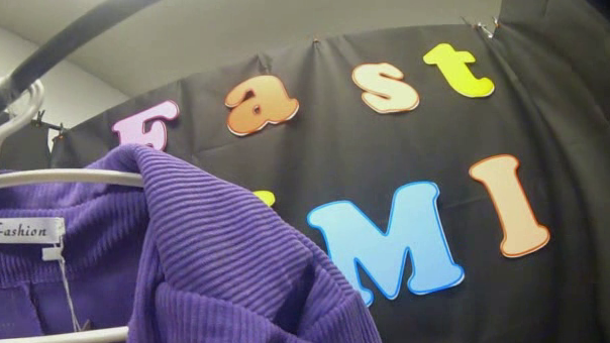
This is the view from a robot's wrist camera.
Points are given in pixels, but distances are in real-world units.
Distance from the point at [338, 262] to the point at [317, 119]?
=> Approximately 46.3 cm.
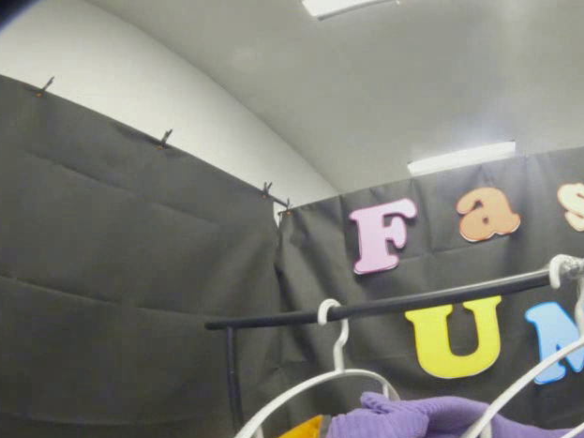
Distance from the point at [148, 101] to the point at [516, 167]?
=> Approximately 186.0 cm.
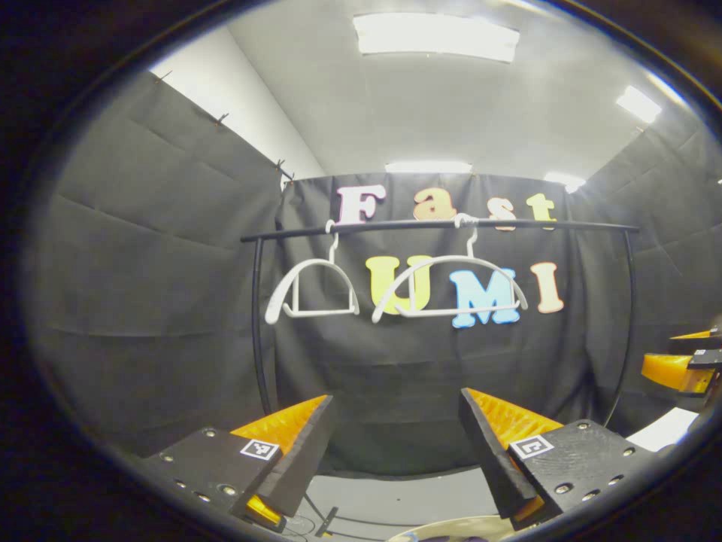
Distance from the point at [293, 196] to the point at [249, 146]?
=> Approximately 47.8 cm.
